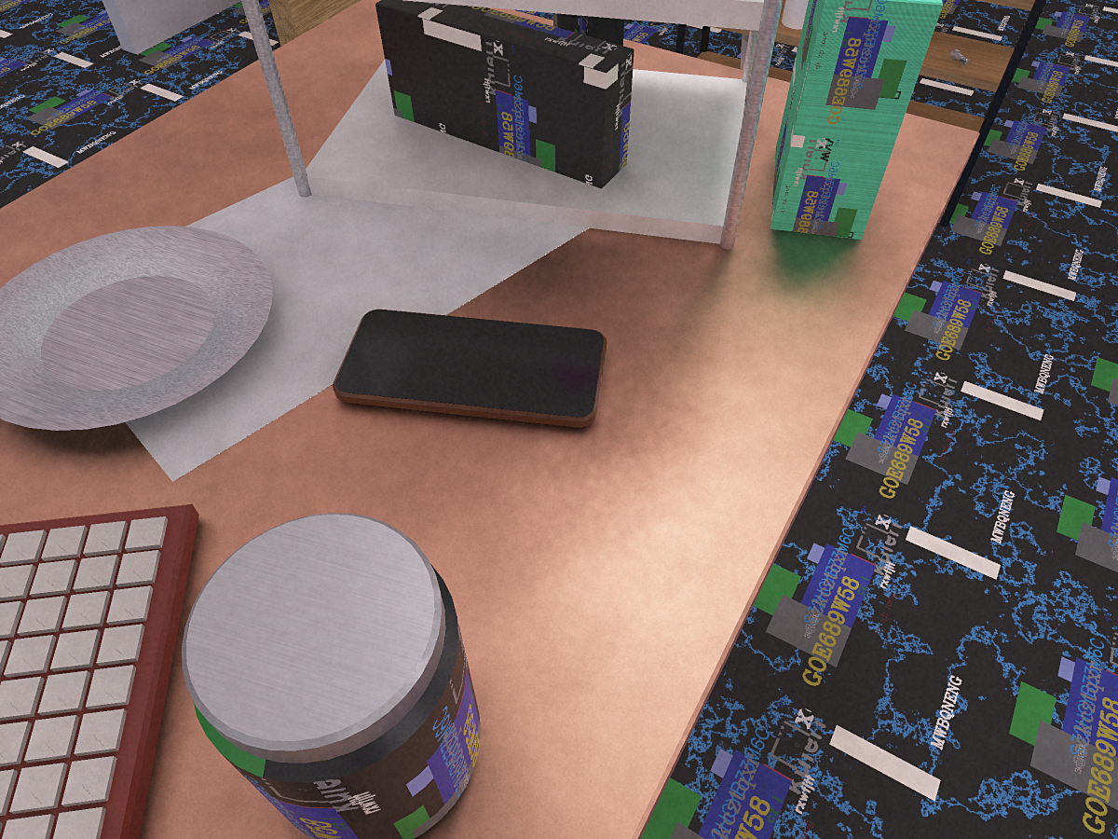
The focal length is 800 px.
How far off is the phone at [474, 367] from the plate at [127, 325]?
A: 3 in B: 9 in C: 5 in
B: 9 in
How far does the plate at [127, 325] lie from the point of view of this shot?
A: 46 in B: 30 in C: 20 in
C: 20 in
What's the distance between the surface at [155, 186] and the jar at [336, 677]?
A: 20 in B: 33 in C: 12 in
A: 20 in
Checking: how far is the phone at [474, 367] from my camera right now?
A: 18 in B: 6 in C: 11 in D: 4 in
A: 18 in
